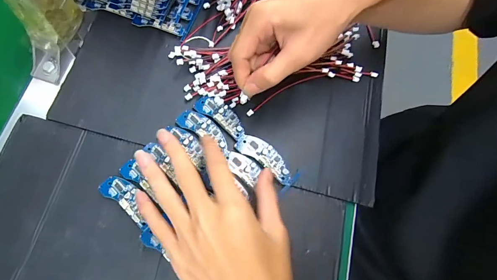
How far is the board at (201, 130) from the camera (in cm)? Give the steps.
Opposite edges: (176, 120), (228, 151)
Real size ≈ 6.6 cm
Apparent size = √((228 - 176)² + (151 - 120)²) = 61 px
Focal length ≈ 290 px
Distance from the camera = focal length × real size / apparent size = 290 × 6.6 / 61 = 31.4 cm
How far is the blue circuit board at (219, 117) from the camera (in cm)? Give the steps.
Opposite edges: (198, 99), (244, 133)
Real size ≈ 6.3 cm
Apparent size = √((244 - 198)² + (133 - 99)²) = 57 px
Distance from the camera = focal length × real size / apparent size = 290 × 6.3 / 57 = 32.1 cm
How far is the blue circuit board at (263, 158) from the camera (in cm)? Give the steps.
Opposite edges: (237, 139), (291, 179)
Real size ≈ 7.0 cm
Apparent size = √((291 - 237)² + (179 - 139)²) = 67 px
Distance from the camera = focal length × real size / apparent size = 290 × 7.0 / 67 = 30.3 cm
